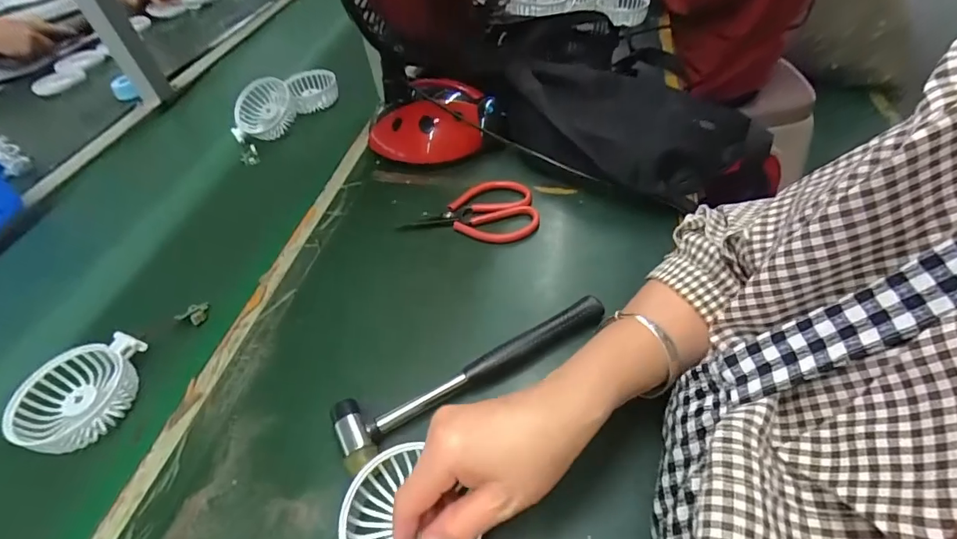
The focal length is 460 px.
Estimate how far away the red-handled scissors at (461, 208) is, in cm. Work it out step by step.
Edges: (400, 227), (540, 226)
True span parallel to the image plane ≈ 15.2 cm
Apparent span = √((540 - 400)² + (227 - 226)²) = 140 px
Depth = focal length · true span / apparent span = 460 · 15.2 / 140 = 49.9 cm
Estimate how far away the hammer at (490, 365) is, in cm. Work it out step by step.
Edges: (342, 456), (597, 297)
True span parallel to the image plane ≈ 24.9 cm
Apparent span = √((597 - 342)² + (456 - 297)²) = 301 px
Depth = focal length · true span / apparent span = 460 · 24.9 / 301 = 38.1 cm
